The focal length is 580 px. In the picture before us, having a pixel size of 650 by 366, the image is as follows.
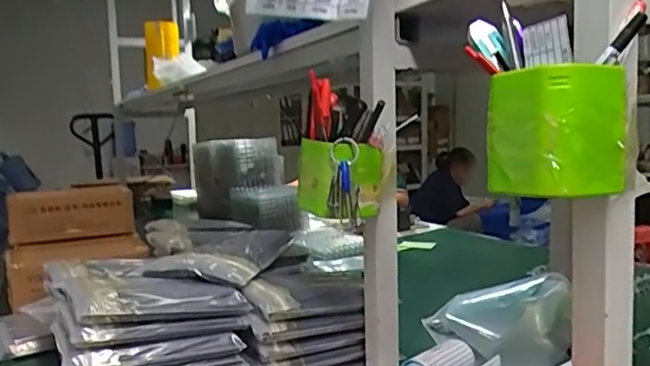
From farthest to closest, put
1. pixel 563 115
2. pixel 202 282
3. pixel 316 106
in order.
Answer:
pixel 202 282, pixel 316 106, pixel 563 115

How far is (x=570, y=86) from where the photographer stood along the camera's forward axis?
1.153 feet

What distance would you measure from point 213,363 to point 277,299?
0.10 metres

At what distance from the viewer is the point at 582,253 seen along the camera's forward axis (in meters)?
0.42

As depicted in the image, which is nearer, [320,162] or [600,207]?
[600,207]

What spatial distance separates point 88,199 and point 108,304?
0.93 meters

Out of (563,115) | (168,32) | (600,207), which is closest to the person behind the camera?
(563,115)

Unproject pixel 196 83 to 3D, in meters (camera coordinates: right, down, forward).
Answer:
(-0.332, -0.257, 1.500)

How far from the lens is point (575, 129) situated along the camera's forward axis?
0.35 meters

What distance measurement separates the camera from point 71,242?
1375 millimetres

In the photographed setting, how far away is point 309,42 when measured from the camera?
2.910 ft

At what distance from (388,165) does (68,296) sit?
40.0 centimetres

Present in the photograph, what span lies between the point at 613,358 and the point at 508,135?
0.605 ft

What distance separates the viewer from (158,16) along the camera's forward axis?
9.107 ft

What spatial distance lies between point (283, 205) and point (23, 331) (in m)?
1.07

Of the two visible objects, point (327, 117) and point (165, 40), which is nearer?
point (327, 117)

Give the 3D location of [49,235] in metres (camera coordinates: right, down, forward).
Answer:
(-0.669, 0.127, 1.405)

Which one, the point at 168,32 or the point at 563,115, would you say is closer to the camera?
the point at 563,115

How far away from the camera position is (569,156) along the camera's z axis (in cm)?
35.4

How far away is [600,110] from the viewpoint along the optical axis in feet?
1.18

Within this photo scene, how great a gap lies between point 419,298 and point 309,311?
1.04 meters

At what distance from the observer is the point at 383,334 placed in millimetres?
696

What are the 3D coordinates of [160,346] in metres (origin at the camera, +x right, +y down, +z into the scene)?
(-0.178, 0.177, 0.626)
